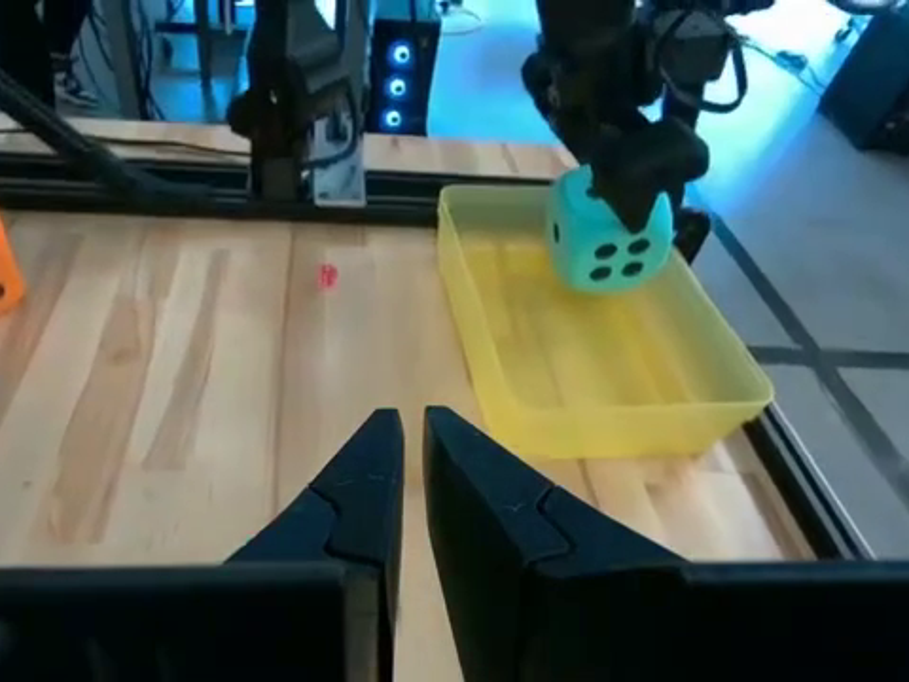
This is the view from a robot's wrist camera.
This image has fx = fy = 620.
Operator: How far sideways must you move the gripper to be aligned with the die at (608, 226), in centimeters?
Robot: Right: 17.4 centimetres.
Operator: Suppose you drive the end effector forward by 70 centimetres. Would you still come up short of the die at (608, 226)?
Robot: No.
